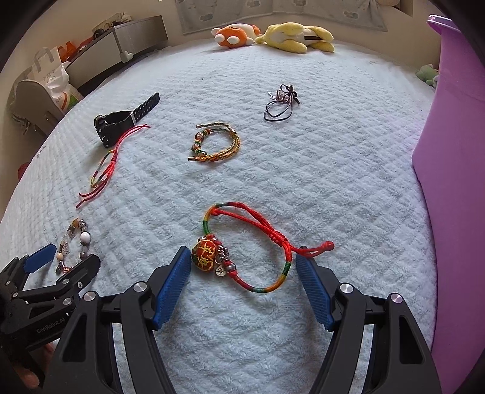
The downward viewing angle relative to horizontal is 56 degrees.
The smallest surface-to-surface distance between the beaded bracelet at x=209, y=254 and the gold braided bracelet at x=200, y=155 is 4.8 centimetres.
